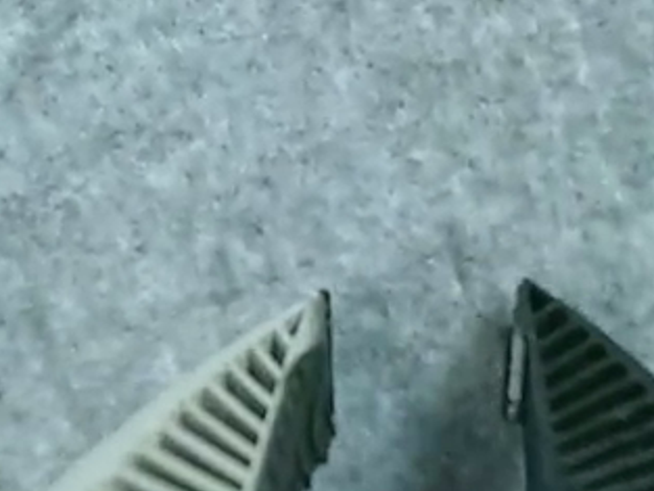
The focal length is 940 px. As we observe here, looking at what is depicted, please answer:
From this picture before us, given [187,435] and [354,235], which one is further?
[354,235]

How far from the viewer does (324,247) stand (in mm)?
142

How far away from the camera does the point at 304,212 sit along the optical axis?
0.142 meters

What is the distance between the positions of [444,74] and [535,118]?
0.015 metres

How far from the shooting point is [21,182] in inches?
5.78

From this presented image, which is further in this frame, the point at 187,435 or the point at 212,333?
the point at 212,333

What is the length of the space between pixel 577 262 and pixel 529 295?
1.3 cm

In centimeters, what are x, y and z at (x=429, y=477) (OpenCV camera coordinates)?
(1.5, 3.4, 14.1)

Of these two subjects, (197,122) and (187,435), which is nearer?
(187,435)

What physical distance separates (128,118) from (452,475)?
72mm

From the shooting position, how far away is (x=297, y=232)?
0.466 ft

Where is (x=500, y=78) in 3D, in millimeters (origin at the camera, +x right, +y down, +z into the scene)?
(26, -25, 137)

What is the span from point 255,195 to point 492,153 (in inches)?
1.41

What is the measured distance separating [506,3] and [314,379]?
61 millimetres

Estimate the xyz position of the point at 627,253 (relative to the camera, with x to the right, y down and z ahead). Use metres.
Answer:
(0.044, 0.001, 0.136)

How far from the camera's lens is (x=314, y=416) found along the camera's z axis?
0.128 meters

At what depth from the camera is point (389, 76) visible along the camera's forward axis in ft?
0.457

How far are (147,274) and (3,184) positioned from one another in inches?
0.99

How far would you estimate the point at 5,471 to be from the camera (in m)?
0.156

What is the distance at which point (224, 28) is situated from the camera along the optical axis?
0.142 metres

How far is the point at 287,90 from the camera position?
141 millimetres
